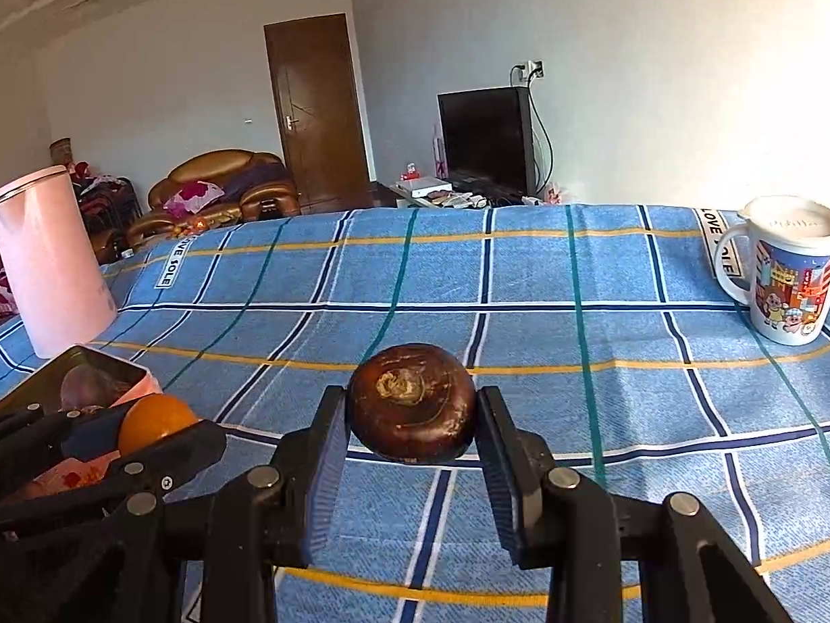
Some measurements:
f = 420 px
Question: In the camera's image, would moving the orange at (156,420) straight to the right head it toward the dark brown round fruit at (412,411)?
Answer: yes

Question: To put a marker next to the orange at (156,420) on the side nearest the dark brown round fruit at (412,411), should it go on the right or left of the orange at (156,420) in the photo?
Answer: right

